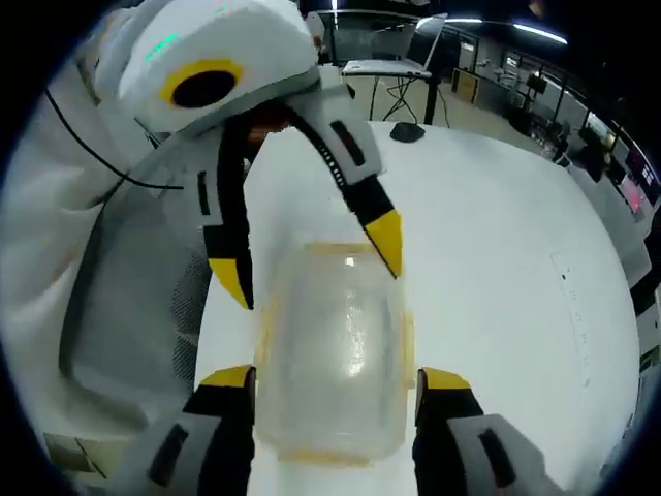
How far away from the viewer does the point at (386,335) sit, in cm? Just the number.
21.8
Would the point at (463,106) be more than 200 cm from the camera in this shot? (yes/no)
yes
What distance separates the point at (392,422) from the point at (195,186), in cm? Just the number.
25.7
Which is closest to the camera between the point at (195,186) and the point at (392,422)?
point at (195,186)
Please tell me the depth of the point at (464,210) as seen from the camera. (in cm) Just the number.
30.5
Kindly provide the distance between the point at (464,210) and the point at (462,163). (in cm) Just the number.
16.4
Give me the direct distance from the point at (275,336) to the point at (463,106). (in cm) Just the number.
435.8
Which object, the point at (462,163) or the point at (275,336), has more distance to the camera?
point at (462,163)
